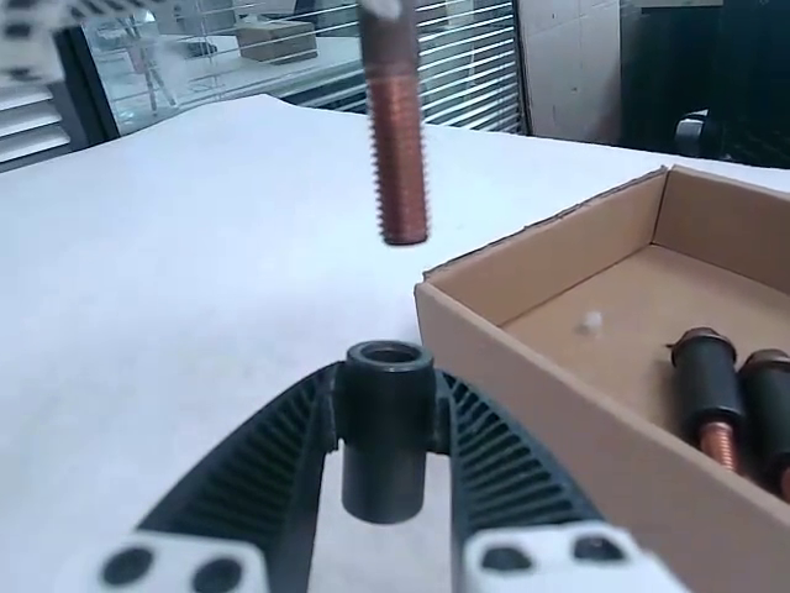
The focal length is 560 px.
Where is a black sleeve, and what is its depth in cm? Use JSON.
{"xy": [386, 428], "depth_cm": 11.6}
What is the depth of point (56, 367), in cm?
28.5
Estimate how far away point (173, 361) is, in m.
0.275
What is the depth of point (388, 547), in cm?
17.7
